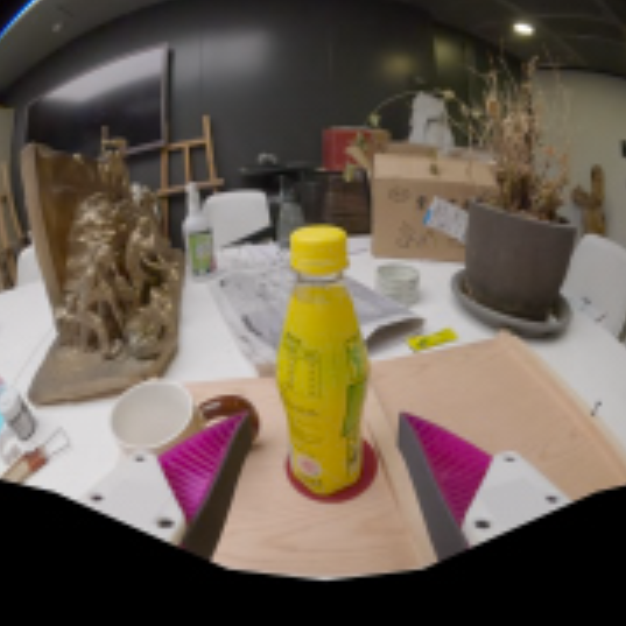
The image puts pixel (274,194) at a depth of 227.8 centimeters.
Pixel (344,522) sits 22.1 centimeters from the camera.
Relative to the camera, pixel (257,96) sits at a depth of 185.0 centimeters.
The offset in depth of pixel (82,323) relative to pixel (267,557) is 19.1 centimeters.
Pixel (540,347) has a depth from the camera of 41.1 centimeters.
